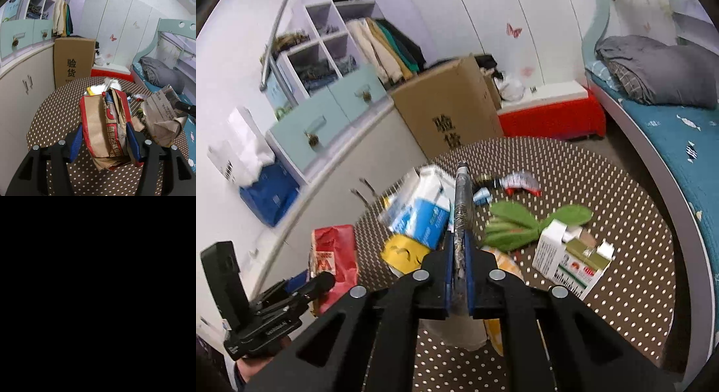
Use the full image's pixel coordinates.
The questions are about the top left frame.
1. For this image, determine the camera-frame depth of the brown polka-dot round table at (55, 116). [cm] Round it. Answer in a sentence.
The distance between the lens and the brown polka-dot round table at (55, 116) is 25 cm.
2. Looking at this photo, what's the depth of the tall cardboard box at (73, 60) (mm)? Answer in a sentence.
The distance between the lens and the tall cardboard box at (73, 60) is 950 mm.
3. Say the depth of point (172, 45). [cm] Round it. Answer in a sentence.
From where the picture was taken, point (172, 45) is about 129 cm away.
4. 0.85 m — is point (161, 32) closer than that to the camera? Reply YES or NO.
NO
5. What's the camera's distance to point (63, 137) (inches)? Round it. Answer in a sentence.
From the viewpoint of this photo, point (63, 137) is 8 in away.
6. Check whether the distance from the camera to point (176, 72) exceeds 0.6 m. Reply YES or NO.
YES
